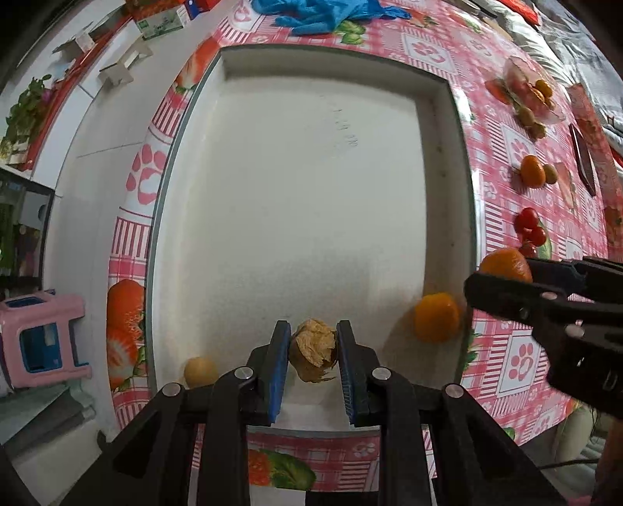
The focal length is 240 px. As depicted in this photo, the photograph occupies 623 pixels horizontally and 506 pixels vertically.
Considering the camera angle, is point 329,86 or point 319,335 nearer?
point 319,335

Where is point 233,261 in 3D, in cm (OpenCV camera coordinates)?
(-5.5, -0.3, 15.8)

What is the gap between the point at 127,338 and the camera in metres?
0.13

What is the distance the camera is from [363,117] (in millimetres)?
169

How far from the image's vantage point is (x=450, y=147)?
160 millimetres

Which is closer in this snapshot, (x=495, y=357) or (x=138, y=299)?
(x=138, y=299)

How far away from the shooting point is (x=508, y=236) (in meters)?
0.18

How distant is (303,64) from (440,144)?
142 mm

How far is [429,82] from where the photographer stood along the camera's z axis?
153 millimetres

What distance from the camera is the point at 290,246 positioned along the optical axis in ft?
0.53

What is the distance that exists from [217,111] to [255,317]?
0.17 meters

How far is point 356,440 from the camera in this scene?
15.8cm

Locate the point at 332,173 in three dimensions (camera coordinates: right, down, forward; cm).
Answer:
(1.3, -6.7, 16.5)

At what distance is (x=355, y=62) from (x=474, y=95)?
166mm

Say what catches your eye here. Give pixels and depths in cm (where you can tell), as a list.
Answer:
- papery tan husked fruit (312, 349): 10.2 cm
- dark phone (583, 159)
- shallow white rectangular tray (451, 129): 15.4 cm

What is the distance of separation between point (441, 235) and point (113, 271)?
0.24 metres

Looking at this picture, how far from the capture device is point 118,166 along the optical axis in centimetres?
13.3

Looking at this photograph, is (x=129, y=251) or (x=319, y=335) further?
(x=129, y=251)
